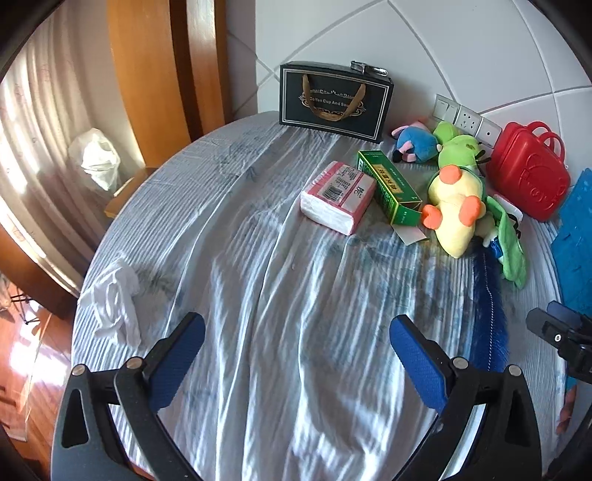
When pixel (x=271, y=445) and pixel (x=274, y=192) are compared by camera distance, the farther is pixel (x=274, y=192).
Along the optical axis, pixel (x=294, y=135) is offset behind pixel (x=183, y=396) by 31.7 centimetres.
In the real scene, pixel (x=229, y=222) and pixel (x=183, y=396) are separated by 25.6 centimetres, point to point.
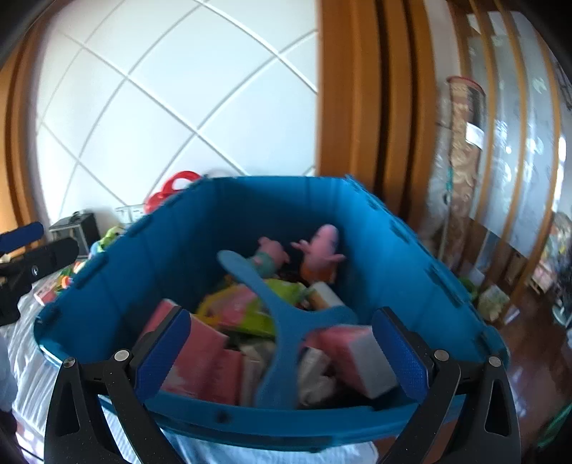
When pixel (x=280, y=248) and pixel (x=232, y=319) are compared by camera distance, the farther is pixel (x=280, y=248).
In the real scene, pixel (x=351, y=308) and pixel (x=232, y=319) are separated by 23.6 centimetres, point to point.
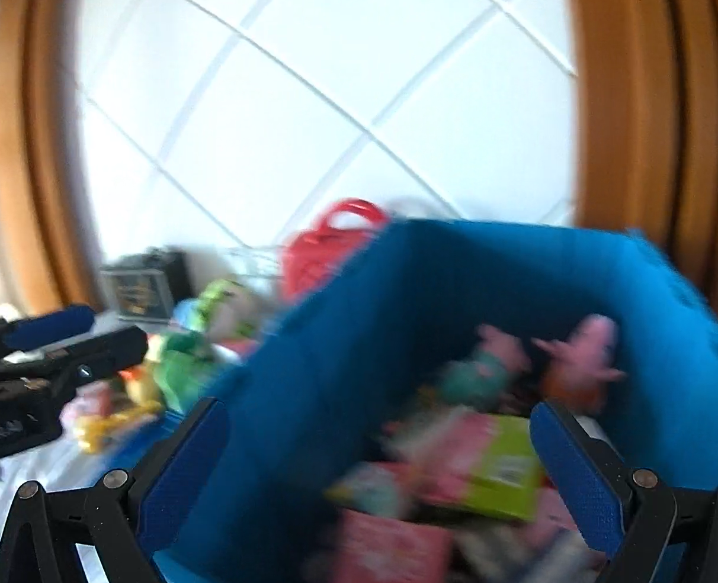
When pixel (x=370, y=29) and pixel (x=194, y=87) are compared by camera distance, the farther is pixel (x=194, y=87).
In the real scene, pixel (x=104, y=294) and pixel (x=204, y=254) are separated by 52.5 centimetres, point to point.
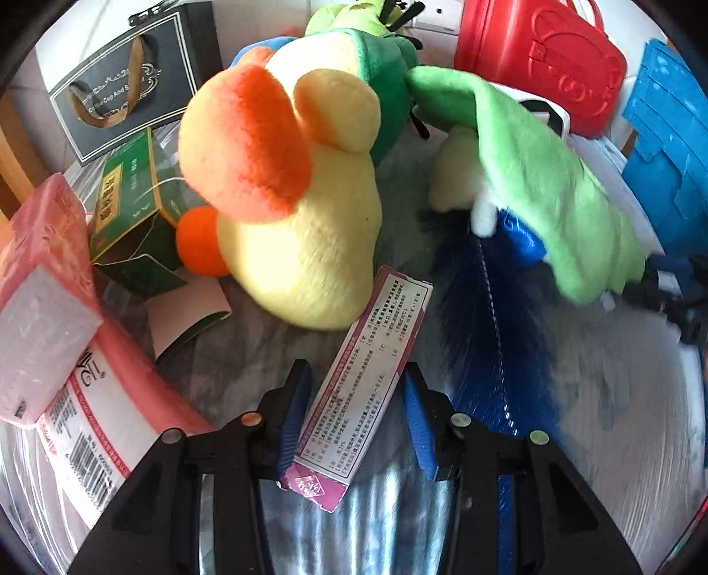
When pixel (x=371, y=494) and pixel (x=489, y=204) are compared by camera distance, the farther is pixel (x=489, y=204).
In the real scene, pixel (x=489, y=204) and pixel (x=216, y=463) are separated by 16.1 centimetres, point to point.
